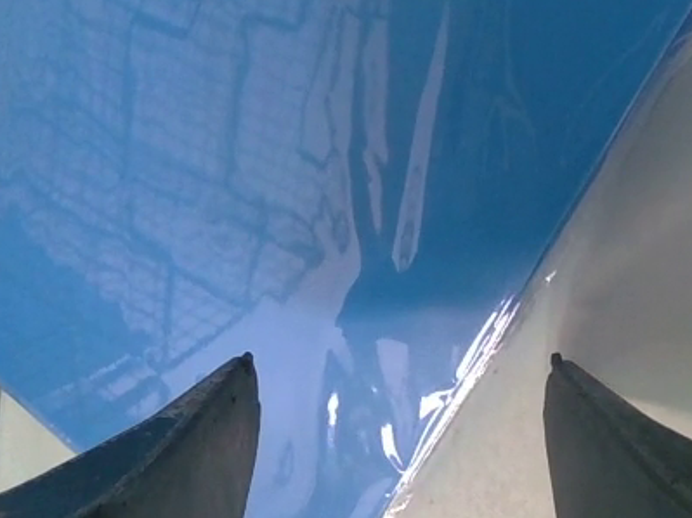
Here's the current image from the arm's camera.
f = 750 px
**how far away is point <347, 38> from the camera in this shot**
14.8 centimeters

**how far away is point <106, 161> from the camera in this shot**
19.2 centimeters

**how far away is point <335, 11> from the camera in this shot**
14.8 centimeters

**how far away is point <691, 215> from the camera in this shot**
12.9 centimeters

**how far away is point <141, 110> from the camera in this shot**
18.1 centimeters

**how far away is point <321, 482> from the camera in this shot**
18.2 centimeters

